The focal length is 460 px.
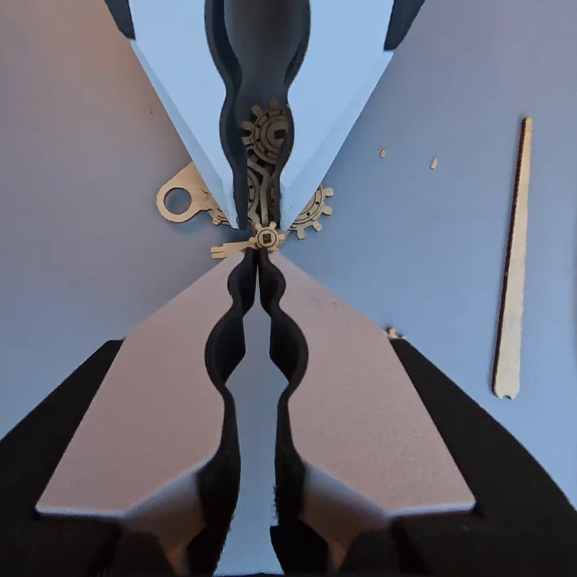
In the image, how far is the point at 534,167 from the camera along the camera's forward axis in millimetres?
178

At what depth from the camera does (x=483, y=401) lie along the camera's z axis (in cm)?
17.8

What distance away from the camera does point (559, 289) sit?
0.584ft

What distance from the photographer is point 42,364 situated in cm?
17.4

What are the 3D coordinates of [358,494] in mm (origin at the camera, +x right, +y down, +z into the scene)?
(10, 30, 67)

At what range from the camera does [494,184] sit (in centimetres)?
17.8

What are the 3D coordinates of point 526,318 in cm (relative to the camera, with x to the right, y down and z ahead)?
(8.9, 1.2, 17.8)

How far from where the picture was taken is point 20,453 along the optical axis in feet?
0.23

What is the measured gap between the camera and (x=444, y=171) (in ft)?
0.58

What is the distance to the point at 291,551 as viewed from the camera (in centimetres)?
17.5

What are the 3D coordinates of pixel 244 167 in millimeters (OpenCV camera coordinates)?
(-14, -37, 139)

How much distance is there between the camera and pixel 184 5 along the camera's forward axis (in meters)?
0.11
